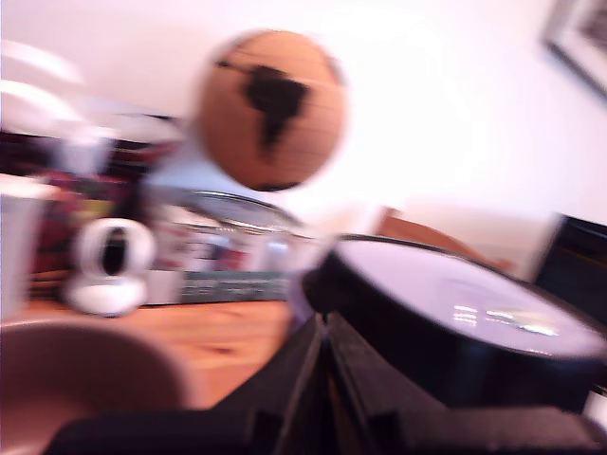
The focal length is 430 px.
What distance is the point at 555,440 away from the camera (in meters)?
0.051

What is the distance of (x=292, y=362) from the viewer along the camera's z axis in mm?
98

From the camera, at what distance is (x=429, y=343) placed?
270mm

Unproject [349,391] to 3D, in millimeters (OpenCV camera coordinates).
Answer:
(9, 34, 90)

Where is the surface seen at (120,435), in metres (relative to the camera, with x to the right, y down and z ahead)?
(-0.024, 0.027, 0.055)

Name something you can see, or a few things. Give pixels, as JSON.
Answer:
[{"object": "lid", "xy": [446, 288]}, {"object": "rice cooker", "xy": [455, 332]}]

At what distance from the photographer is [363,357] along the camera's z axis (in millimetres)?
99

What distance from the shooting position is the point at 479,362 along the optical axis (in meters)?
0.262

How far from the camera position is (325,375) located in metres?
0.119

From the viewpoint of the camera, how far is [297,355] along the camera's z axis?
0.332 feet

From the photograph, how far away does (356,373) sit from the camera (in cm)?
9.2
